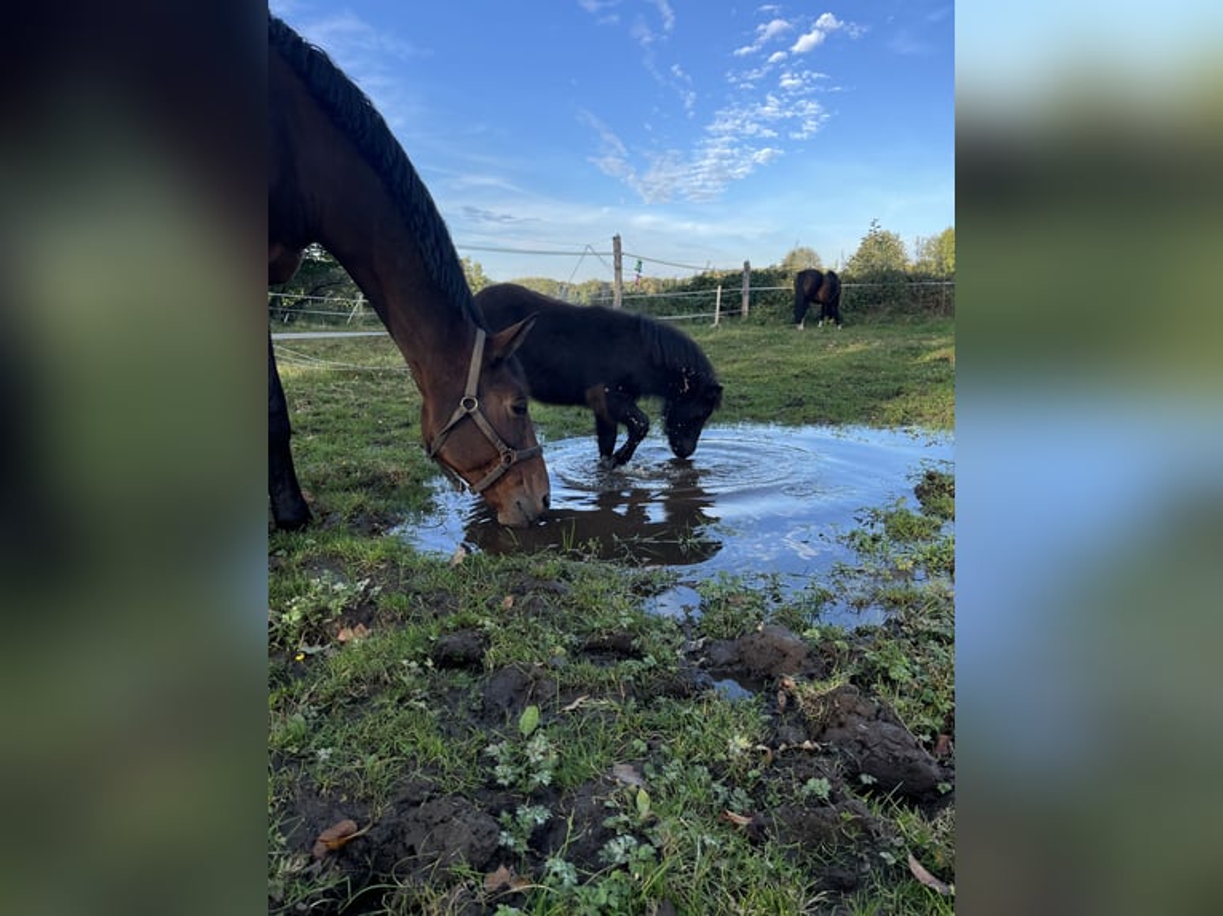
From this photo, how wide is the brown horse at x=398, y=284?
0.54 meters
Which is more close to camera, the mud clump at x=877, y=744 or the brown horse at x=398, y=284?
the mud clump
